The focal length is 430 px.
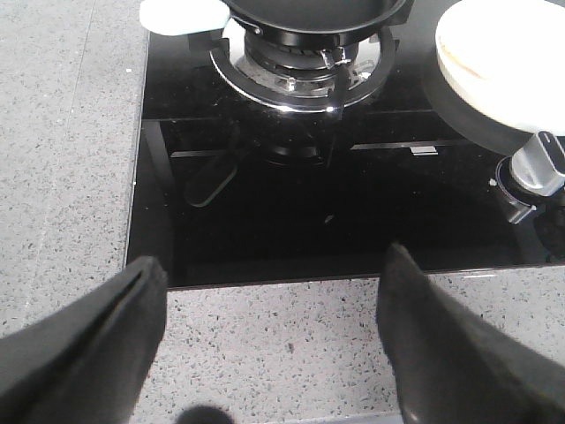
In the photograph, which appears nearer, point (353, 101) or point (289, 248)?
point (289, 248)

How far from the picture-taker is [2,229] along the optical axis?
1.025ft

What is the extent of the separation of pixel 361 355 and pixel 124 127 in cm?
25.9

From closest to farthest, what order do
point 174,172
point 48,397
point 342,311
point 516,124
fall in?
1. point 48,397
2. point 342,311
3. point 174,172
4. point 516,124

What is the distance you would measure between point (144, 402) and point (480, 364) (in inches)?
9.26

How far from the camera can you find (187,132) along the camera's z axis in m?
0.36

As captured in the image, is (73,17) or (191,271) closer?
(191,271)

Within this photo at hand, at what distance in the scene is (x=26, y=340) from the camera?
7.0 centimetres

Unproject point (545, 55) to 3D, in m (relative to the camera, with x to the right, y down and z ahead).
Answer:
(0.260, -0.136, 0.433)

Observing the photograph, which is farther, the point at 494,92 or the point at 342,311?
the point at 494,92

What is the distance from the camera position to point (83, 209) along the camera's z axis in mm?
324

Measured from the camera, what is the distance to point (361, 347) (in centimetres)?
27.9

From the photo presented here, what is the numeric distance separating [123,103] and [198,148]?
86mm

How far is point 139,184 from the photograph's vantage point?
13.18 inches

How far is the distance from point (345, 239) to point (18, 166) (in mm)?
260

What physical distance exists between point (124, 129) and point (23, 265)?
13.1cm

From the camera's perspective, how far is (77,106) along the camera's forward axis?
14.90 inches

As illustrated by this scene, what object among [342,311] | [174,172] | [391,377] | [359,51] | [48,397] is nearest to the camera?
[48,397]

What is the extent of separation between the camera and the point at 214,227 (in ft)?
1.04

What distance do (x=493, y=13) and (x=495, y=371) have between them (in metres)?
0.47

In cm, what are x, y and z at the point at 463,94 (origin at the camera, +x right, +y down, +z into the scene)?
(15.9, -8.7, 38.4)

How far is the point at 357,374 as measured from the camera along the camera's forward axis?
27.1 centimetres

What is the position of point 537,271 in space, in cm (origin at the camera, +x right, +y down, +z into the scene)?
(18.3, 5.7, 31.4)
